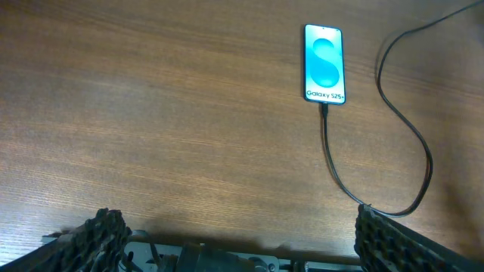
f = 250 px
**Question:** distance from camera to the phone?
[A] 20.9cm [B] 43.2cm [C] 10.1cm [D] 89.4cm
**Answer:** B

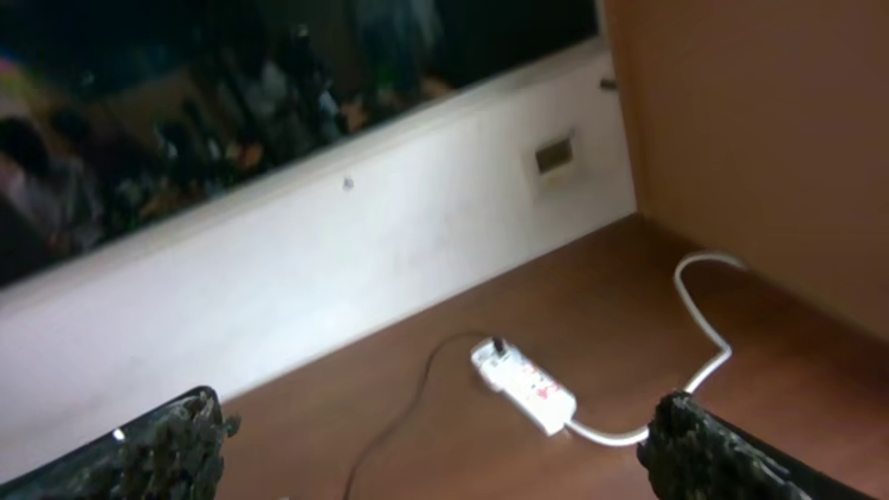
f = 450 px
**Question:** distance from camera to the white adapter @ column 510, row 374?
[A] 71.7cm [B] 112.9cm
**Answer:** A

